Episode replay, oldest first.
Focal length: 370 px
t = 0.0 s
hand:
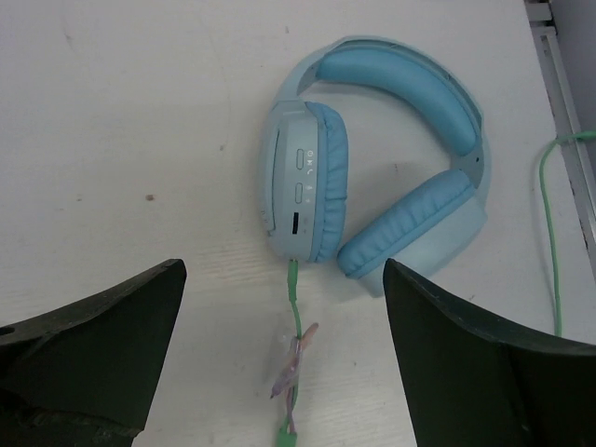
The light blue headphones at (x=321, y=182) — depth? 0.227 meters.
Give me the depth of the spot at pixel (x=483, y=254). 0.328 meters.
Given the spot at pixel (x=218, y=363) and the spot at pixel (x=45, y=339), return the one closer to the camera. The spot at pixel (x=45, y=339).
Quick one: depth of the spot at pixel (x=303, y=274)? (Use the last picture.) 0.305 meters.
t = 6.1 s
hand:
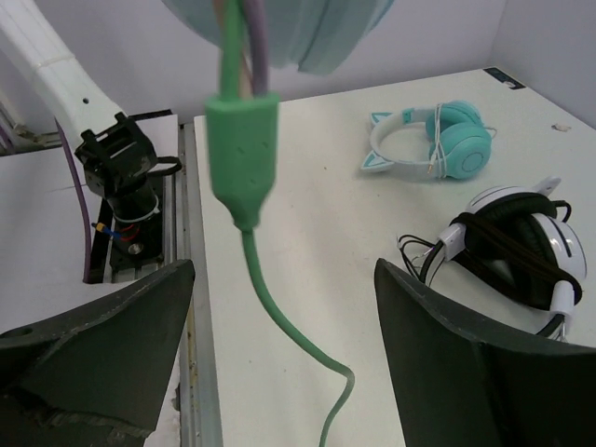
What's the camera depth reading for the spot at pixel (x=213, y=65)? 0.720 meters.
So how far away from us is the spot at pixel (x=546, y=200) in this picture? 0.393 meters.
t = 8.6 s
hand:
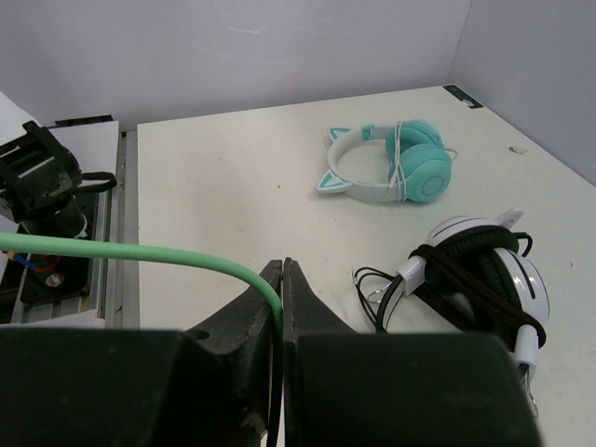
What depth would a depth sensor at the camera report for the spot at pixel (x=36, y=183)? 0.370 meters.
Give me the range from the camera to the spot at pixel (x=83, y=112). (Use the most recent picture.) 0.666 meters.
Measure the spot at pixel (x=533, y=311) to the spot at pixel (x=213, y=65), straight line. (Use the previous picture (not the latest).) 0.679 meters.
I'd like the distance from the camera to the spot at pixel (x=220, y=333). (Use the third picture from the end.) 0.290 meters.
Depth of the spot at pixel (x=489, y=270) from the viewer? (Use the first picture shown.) 0.326 meters.
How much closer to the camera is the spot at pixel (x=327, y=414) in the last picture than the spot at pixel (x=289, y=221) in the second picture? 0.496 meters.
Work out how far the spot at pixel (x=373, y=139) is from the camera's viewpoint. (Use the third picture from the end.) 0.333 meters.
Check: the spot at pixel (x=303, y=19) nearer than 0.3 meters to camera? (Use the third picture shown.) No.
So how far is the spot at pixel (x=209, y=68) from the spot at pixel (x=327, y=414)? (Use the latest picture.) 0.741 meters.
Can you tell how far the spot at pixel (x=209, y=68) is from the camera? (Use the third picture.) 0.679 meters.
